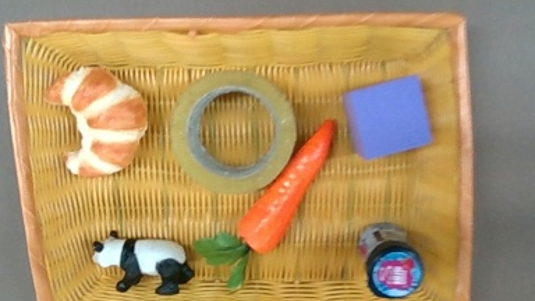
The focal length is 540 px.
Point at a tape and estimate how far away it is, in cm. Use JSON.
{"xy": [220, 177], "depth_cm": 48.4}
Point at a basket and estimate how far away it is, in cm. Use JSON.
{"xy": [307, 286], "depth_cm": 54.0}
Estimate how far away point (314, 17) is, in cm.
45.3
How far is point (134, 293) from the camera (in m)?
0.528
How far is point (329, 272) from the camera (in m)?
0.545
